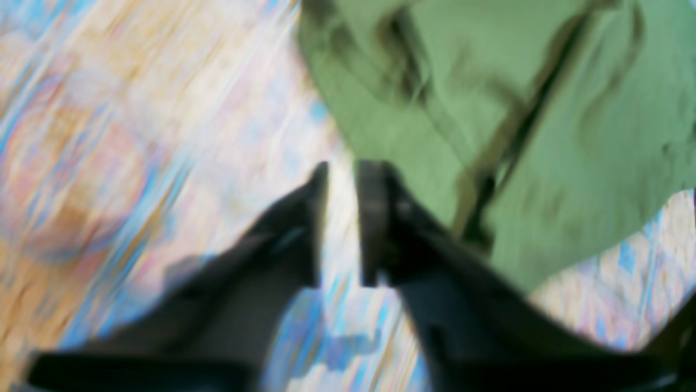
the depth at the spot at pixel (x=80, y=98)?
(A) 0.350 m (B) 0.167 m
B
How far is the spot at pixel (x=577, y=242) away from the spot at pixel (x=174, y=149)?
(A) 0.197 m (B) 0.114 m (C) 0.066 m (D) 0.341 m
D
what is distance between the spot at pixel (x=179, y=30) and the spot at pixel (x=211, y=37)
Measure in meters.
0.019 m
